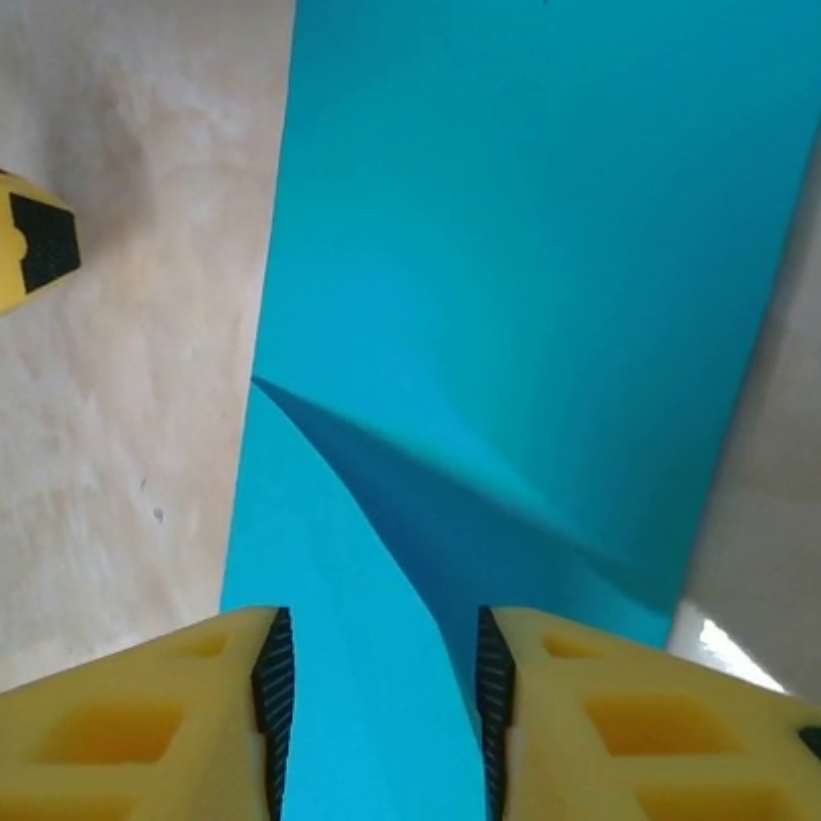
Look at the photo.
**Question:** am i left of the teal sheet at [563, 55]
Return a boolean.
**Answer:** true

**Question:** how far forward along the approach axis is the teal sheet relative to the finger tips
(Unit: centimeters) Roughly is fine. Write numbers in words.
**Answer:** five centimetres

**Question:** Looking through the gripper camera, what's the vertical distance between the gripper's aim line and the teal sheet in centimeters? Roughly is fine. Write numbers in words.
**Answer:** up by six centimetres

